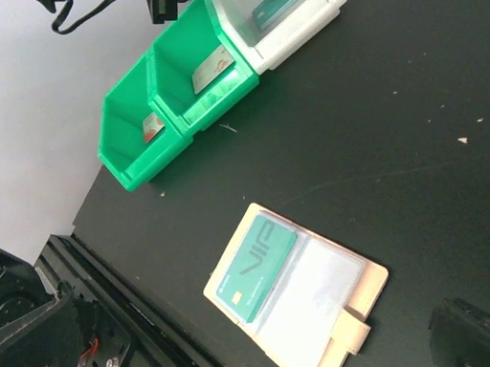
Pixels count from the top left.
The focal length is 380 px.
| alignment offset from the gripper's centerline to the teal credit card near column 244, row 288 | 1 cm to the left, 16 cm down |
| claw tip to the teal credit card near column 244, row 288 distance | 25 cm |
